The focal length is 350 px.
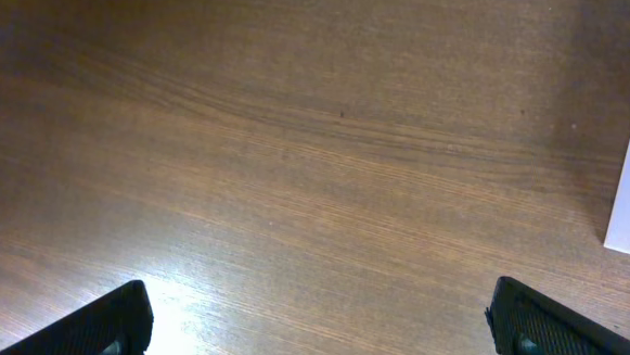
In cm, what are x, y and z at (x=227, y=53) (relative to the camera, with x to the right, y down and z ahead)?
(-9.0, -12.8, 36.3)

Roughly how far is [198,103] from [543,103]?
0.324 meters

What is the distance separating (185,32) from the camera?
37.7 centimetres

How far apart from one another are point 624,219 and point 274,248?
0.294 metres

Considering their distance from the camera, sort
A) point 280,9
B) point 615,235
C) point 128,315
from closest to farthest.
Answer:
point 128,315 → point 615,235 → point 280,9

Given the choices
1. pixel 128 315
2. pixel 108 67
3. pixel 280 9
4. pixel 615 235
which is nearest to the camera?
pixel 128 315

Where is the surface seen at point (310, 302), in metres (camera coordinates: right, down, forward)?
(-0.004, 0.116, 0.329)

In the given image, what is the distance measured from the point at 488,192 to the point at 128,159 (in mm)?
363

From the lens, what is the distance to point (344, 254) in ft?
1.064

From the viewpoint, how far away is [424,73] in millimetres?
315

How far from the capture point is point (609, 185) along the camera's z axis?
276mm

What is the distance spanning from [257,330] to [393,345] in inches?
5.04

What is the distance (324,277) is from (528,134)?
0.717ft

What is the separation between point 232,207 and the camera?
1.157 feet

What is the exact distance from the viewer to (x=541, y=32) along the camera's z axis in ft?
0.964

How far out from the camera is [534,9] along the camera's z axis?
0.296 meters

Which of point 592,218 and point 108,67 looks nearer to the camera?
point 592,218

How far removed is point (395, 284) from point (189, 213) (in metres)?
0.215

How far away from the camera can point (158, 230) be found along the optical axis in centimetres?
37.1

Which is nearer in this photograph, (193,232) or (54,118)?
(193,232)

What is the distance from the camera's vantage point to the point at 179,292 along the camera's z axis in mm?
362

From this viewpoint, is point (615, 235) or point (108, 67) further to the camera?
point (108, 67)

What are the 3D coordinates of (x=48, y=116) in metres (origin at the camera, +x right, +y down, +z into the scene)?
(-0.311, -0.071, 0.414)
